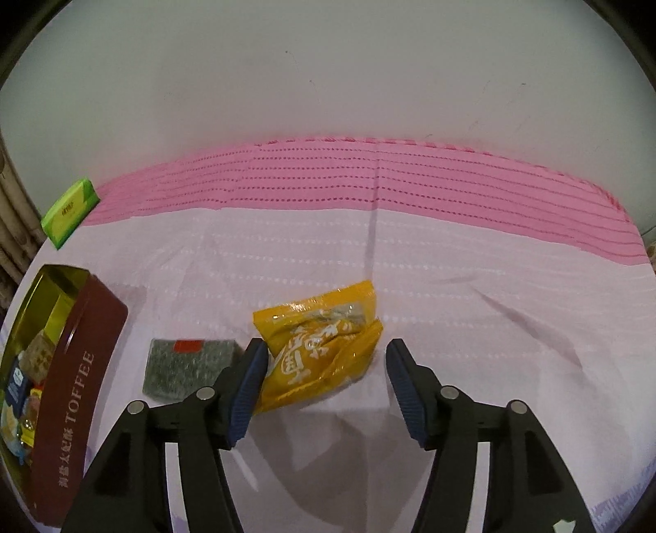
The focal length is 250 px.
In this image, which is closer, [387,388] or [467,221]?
[387,388]

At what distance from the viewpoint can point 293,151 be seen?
313 millimetres

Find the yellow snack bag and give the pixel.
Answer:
(324,345)

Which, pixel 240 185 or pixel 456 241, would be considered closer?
pixel 456 241

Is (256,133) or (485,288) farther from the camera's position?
(256,133)

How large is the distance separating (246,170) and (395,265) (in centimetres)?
23.2

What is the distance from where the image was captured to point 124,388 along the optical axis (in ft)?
0.466

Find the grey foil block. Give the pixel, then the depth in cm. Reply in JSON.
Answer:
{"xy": [187, 367], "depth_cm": 13.1}

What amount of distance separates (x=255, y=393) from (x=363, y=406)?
0.231 ft

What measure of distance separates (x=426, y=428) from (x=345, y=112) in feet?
1.240

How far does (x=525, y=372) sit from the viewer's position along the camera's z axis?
13.3cm

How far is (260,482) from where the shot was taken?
10.9 cm

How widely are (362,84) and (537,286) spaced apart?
32.5 cm

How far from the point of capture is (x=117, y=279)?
21.1 cm

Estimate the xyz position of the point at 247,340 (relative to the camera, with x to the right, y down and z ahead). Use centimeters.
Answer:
(-5.6, 4.3, 16.6)

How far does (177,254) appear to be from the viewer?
22.2 cm

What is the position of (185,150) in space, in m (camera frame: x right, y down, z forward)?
(-0.261, -0.235, 0.365)

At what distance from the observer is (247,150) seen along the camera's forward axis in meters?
0.329

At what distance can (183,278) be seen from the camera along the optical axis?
0.203 meters
